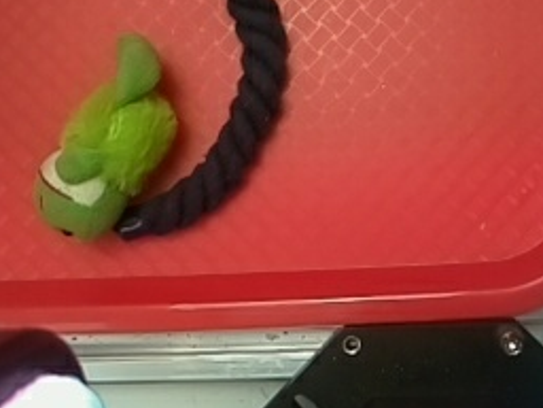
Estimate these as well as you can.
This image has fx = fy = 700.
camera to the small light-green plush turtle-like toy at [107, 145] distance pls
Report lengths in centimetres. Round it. 26 centimetres
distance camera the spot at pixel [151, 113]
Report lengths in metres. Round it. 0.26 metres
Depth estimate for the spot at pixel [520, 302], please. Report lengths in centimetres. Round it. 27 centimetres
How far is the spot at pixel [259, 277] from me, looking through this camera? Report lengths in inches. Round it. 11 inches
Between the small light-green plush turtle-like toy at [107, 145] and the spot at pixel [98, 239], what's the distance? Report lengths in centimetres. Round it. 5 centimetres
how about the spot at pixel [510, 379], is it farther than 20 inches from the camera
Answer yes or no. No
